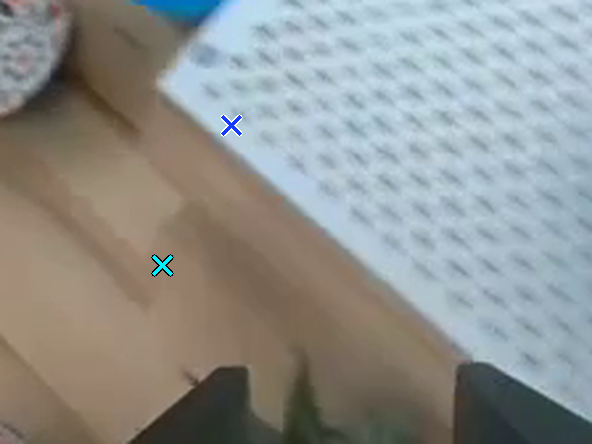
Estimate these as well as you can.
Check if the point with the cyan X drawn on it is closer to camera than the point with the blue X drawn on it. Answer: Nope.
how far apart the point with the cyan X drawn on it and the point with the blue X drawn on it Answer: 165 millimeters.
